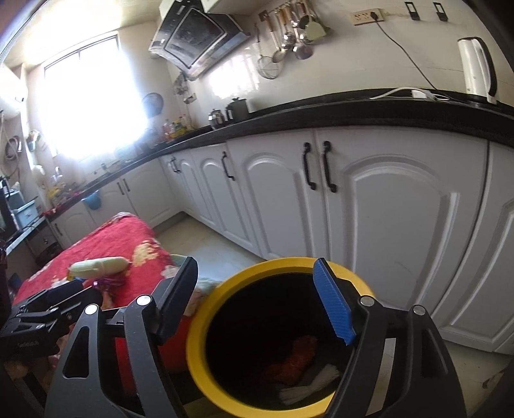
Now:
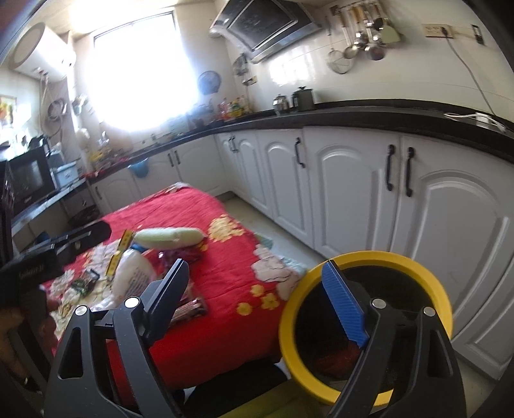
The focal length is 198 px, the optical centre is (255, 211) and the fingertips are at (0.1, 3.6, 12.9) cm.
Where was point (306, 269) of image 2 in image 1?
[214, 284]
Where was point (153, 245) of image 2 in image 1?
[85, 275]
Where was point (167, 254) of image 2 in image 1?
[98, 282]
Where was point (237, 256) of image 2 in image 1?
[148, 279]
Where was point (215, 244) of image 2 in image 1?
[135, 269]
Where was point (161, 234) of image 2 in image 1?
[85, 265]
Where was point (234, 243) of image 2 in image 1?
[147, 267]
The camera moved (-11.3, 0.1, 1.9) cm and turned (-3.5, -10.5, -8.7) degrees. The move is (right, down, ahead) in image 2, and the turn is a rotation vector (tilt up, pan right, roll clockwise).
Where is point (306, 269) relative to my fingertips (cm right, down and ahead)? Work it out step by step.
In image 1: (214, 284)
Lens distortion: too large to triangulate
Depth: about 31.5 cm
Right of the camera: about 8.7 cm
Down from the camera: about 9.8 cm
Offset = (right, down, depth) - fingertips = (8.7, 9.8, 31.5) - (0.1, 3.6, 12.9) = (8.6, 6.2, 18.6) cm
Between the fingers? no
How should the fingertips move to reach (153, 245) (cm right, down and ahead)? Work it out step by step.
In image 1: (85, 275)
Lens distortion: too large to triangulate
Depth: about 27.1 cm
Right of the camera: about -15.6 cm
Down from the camera: about 5.3 cm
Offset = (right, down, depth) - fingertips = (-15.6, 5.3, 27.1) - (0.1, 3.6, 12.9) = (-15.7, 1.7, 14.2) cm
Between the fingers? no
